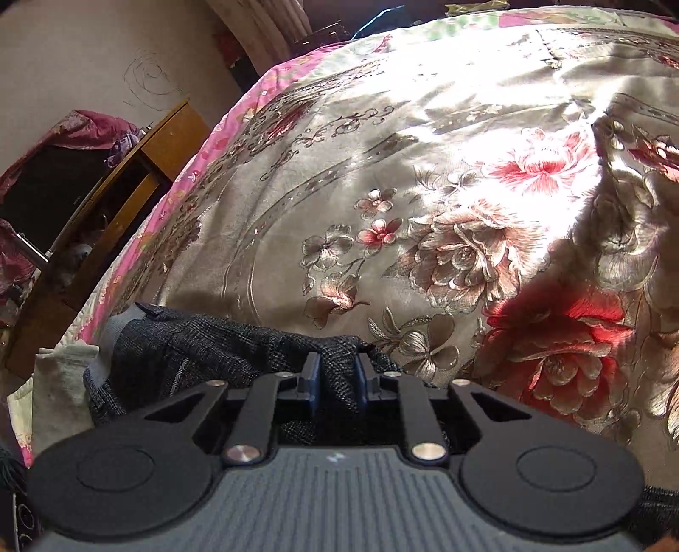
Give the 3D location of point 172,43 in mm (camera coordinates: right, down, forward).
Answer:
(-1099, -1642, 1433)

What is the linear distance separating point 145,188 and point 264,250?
3.520 feet

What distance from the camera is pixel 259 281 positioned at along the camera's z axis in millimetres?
291

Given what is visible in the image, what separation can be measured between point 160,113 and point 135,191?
0.90m

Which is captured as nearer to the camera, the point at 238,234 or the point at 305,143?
the point at 238,234

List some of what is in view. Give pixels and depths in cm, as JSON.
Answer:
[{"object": "wooden cabinet", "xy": [106, 200], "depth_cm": 100.1}, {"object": "bedspread", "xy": [467, 212], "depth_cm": 21.9}]

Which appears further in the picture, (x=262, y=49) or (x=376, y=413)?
(x=262, y=49)

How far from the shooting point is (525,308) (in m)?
0.15

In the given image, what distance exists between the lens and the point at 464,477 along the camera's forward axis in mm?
48

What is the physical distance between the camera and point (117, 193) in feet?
3.37

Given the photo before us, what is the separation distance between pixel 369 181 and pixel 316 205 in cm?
6.1

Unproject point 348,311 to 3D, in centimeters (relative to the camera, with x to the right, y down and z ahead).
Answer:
(0.9, 1.8, 22.7)

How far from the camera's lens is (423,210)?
247 mm

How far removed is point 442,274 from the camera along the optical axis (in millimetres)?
200

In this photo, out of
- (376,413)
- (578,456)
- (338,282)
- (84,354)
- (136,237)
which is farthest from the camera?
(136,237)

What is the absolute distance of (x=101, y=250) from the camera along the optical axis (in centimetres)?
92.7

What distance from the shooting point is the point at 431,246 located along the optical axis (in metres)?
0.22

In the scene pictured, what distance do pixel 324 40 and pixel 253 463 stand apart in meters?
1.87
